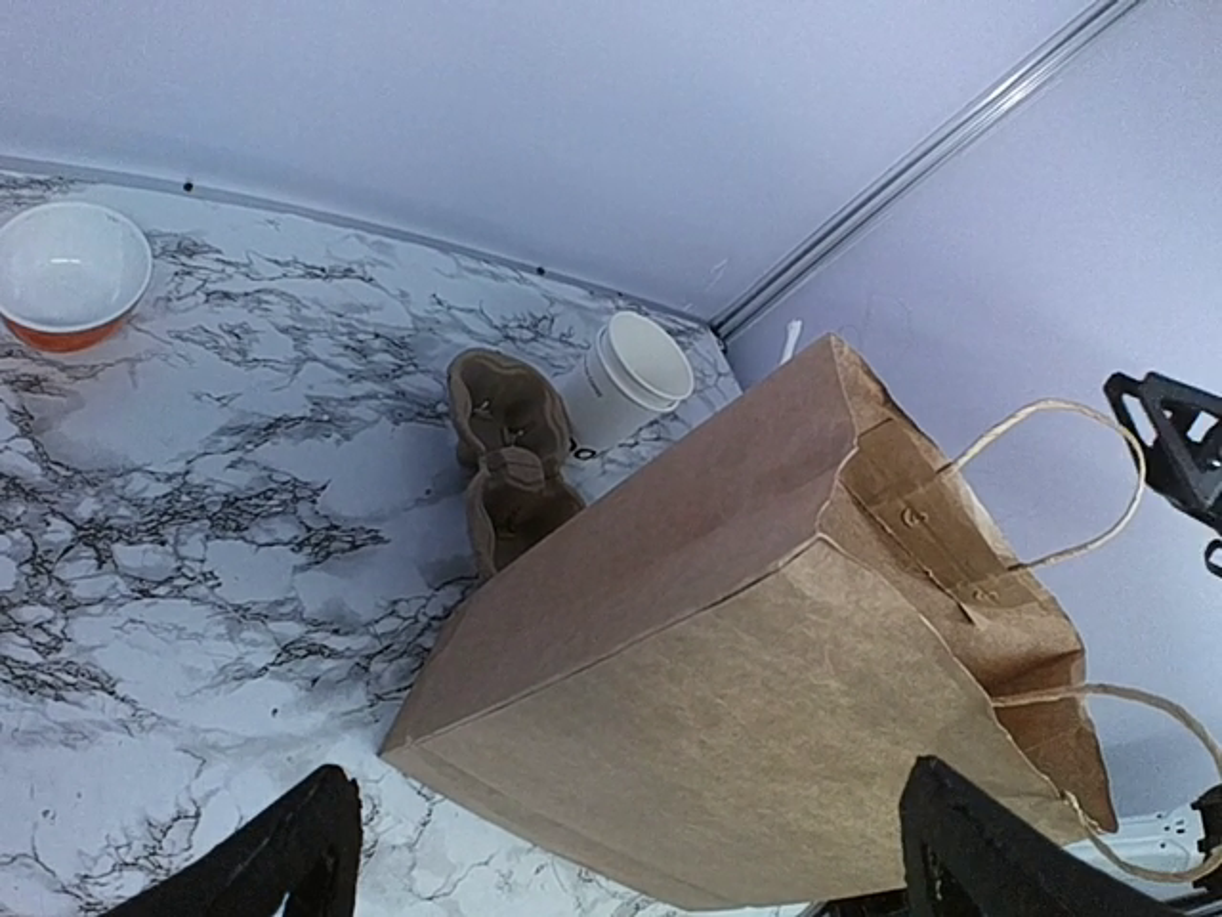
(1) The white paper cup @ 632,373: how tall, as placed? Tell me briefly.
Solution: The white paper cup @ 632,373 rises 12.6 cm from the table.
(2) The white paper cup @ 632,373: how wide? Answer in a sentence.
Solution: The span of the white paper cup @ 632,373 from edge to edge is 7.3 cm.
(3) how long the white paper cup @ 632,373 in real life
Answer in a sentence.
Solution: Along its longest axis, the white paper cup @ 632,373 measures 11.4 cm.
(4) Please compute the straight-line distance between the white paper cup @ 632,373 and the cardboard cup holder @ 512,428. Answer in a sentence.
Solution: The white paper cup @ 632,373 and the cardboard cup holder @ 512,428 sit about 11.8 cm from each other.
